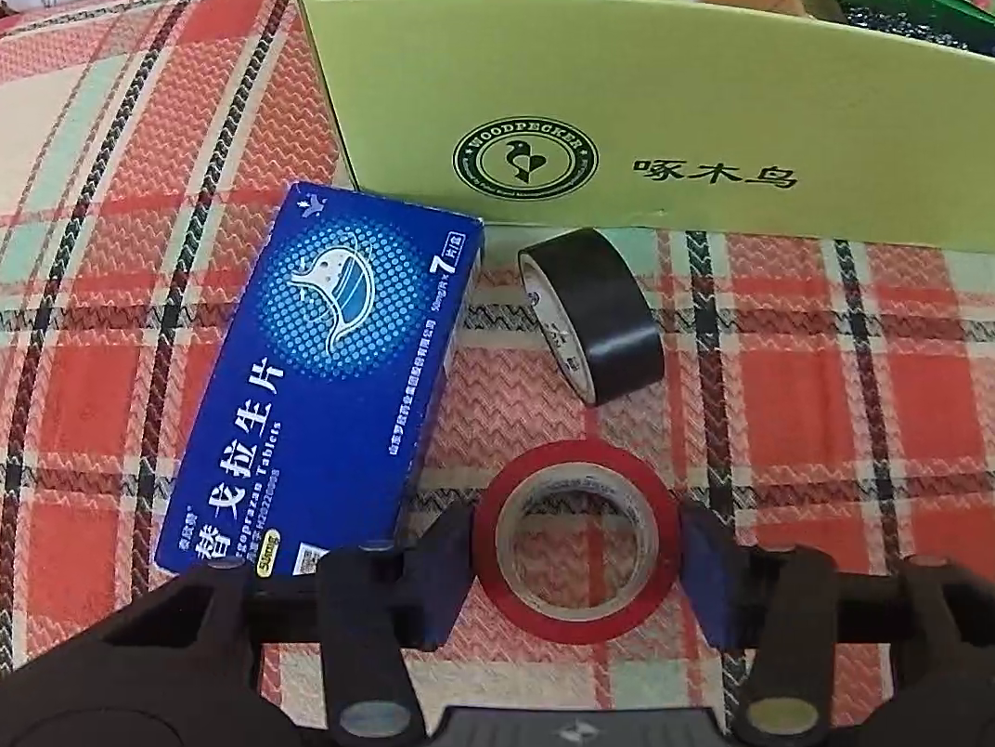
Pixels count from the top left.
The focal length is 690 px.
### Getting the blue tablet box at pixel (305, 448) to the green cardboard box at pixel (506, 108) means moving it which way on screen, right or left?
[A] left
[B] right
[B]

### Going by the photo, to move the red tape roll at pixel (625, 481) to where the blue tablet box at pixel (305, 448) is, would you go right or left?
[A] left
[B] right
[A]

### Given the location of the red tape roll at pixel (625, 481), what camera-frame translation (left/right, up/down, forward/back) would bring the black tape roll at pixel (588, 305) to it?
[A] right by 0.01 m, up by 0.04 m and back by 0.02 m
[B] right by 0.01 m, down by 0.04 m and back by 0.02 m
[B]

